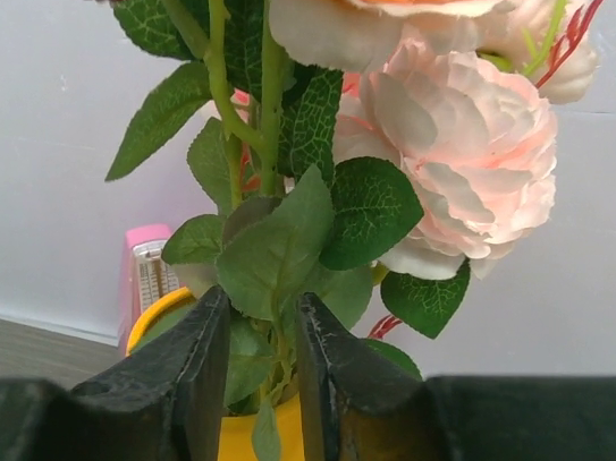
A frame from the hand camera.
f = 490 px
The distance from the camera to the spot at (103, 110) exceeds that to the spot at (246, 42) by three hundred nine millimetres.
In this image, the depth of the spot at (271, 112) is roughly one hundred twenty-two millimetres.
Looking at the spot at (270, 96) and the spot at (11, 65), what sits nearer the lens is the spot at (270, 96).
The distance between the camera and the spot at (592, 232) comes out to four hundred eleven millimetres.
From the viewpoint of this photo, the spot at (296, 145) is one hundred twenty-eight millimetres away.
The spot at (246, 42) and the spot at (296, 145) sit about twenty-eight millimetres from each other.
